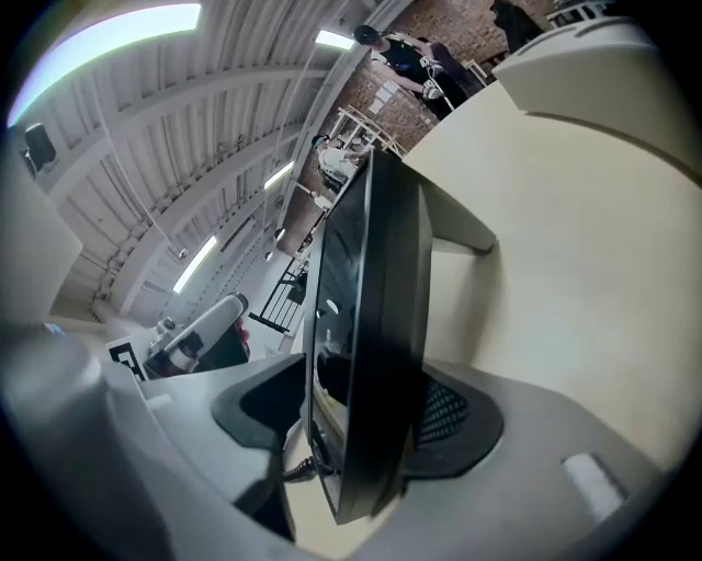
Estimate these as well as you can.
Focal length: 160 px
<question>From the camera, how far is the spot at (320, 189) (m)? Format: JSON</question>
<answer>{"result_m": 4.91}</answer>
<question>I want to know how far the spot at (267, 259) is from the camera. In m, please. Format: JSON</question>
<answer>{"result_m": 5.48}</answer>
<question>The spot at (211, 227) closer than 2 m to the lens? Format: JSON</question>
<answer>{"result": false}</answer>
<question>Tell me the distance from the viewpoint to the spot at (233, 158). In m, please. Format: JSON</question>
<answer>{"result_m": 2.16}</answer>
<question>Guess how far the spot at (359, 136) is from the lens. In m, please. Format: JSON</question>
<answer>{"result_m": 3.20}</answer>
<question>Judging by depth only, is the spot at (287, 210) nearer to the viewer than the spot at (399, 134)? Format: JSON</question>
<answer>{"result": false}</answer>
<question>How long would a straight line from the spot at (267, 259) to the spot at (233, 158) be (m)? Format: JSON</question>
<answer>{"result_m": 3.78}</answer>
